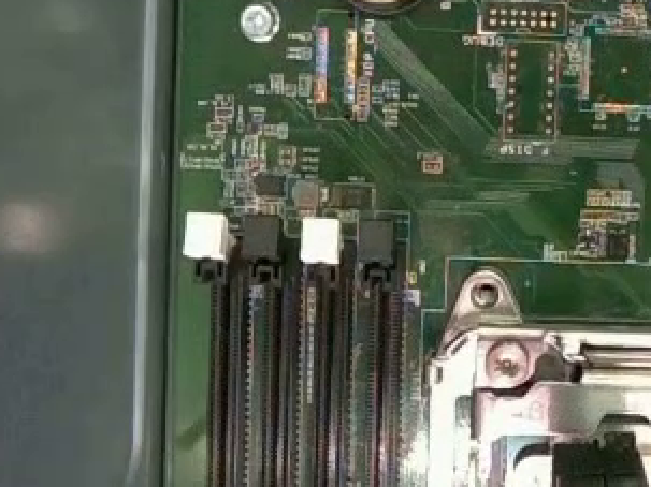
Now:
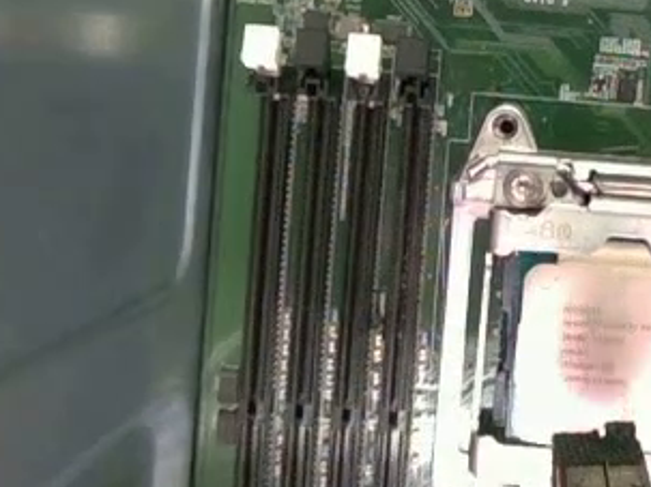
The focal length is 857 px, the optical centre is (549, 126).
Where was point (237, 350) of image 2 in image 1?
out of view
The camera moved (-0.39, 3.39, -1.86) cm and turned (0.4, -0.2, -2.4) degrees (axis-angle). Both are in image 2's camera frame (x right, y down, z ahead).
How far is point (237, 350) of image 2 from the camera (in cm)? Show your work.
In image 1: out of view, so can't triangulate
Estimated depth ≈ 18.6 cm
